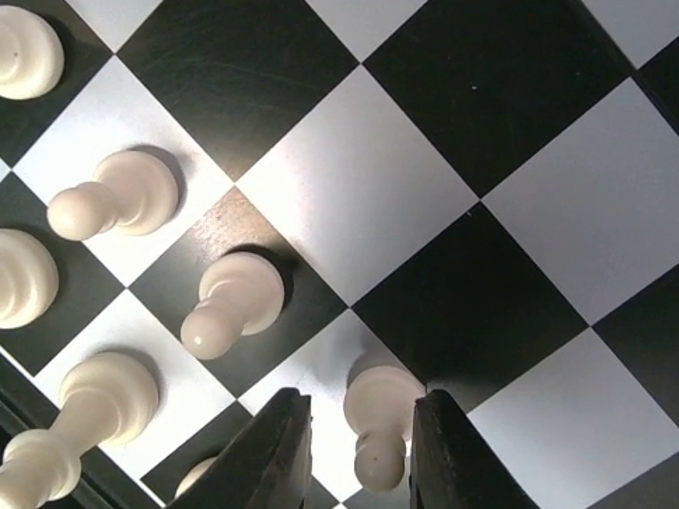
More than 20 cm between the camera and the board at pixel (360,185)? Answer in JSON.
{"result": false}
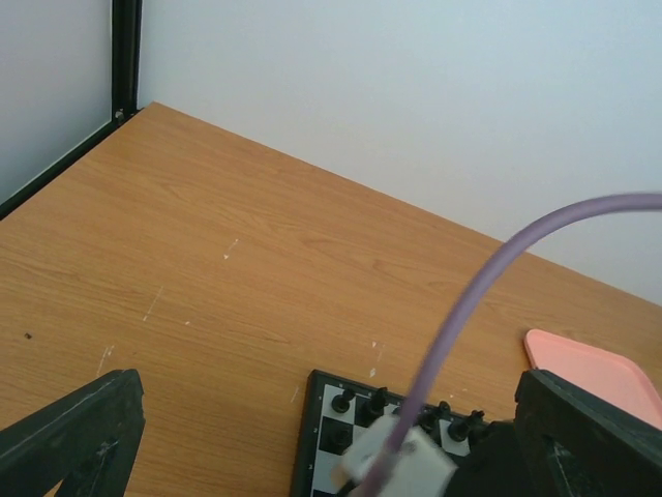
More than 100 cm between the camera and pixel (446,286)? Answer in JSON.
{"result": false}
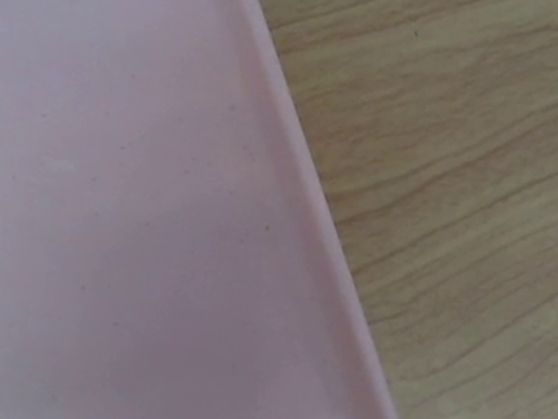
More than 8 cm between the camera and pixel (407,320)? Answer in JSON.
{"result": true}
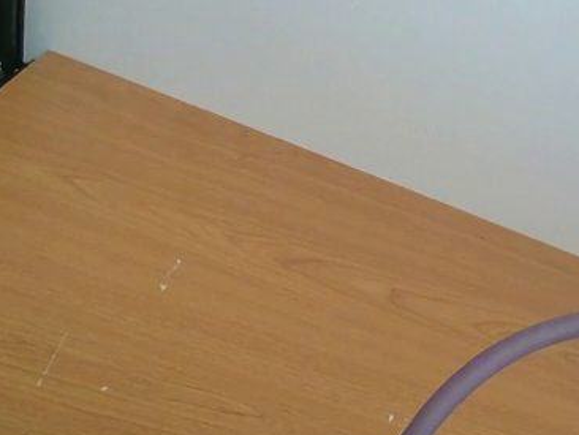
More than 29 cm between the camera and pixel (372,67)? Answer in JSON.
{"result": true}
